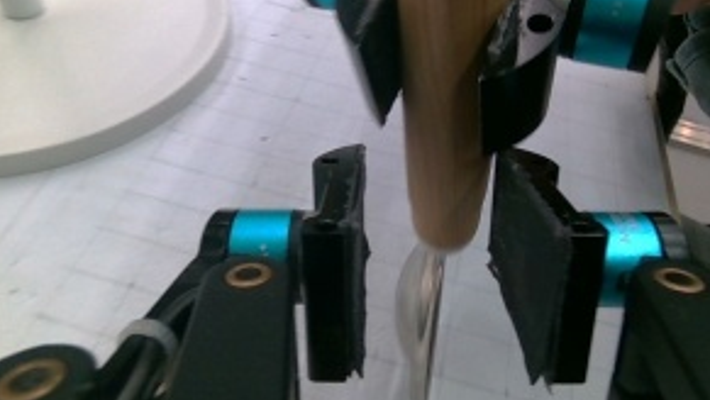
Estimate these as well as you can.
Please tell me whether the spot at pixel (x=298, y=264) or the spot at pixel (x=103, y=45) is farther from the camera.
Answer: the spot at pixel (x=103, y=45)
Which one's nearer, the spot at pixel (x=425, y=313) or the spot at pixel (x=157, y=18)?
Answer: the spot at pixel (x=425, y=313)
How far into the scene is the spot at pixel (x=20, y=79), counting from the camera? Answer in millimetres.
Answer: 247 millimetres
